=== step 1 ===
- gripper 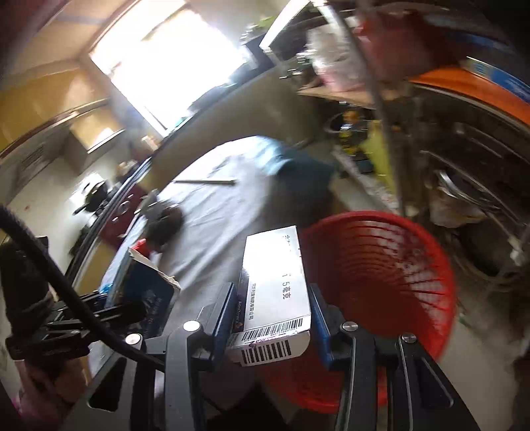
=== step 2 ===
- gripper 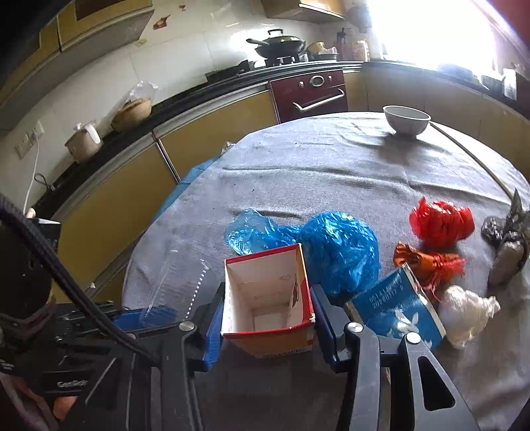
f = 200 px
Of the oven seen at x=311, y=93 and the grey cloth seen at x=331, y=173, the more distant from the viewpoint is the oven.
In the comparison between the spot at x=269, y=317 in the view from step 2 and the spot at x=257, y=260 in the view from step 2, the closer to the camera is the spot at x=257, y=260 in the view from step 2.
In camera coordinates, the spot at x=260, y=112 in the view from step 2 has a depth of fifty-nine centimetres.
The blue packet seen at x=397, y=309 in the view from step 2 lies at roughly eleven centimetres from the camera.
